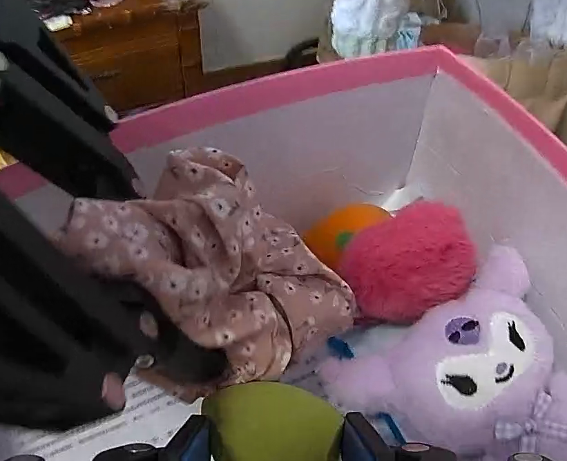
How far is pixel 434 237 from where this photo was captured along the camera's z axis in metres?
0.207

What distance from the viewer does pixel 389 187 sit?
0.947 feet

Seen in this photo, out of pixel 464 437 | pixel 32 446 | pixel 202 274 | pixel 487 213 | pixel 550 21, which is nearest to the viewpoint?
pixel 202 274

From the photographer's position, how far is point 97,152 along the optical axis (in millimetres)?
134

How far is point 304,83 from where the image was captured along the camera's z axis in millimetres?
207

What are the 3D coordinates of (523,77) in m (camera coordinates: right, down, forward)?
(0.441, -0.299, 0.861)

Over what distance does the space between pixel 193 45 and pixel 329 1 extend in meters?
0.599

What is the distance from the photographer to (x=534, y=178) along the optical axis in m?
0.204

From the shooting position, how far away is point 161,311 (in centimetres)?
12.8

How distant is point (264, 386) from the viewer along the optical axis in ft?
0.458

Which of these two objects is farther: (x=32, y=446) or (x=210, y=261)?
(x=32, y=446)

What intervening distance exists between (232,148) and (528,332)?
14.4cm

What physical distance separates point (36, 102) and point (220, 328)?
8.0cm

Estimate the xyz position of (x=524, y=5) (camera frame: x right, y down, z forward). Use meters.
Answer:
(0.568, -0.560, 1.057)

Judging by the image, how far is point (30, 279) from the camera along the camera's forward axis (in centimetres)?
9.0

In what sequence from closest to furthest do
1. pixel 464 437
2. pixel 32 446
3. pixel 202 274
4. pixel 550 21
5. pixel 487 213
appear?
pixel 202 274
pixel 464 437
pixel 32 446
pixel 487 213
pixel 550 21

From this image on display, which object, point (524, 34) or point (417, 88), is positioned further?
point (524, 34)

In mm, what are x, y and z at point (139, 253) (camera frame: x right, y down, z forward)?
(-36, 5, 126)

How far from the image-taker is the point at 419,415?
186 millimetres

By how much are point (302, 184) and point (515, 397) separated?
0.451 ft

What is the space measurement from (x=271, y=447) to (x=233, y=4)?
1336mm

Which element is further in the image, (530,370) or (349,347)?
(349,347)

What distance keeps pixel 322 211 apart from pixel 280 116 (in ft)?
0.243
